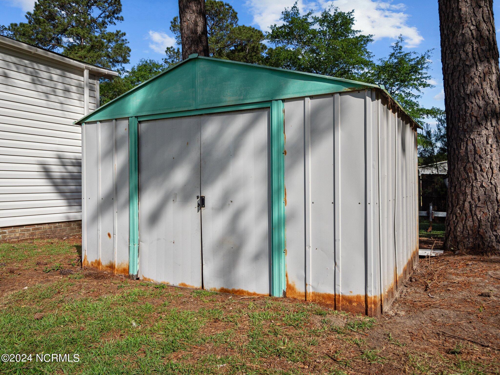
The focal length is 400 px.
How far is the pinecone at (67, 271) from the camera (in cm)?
405.1
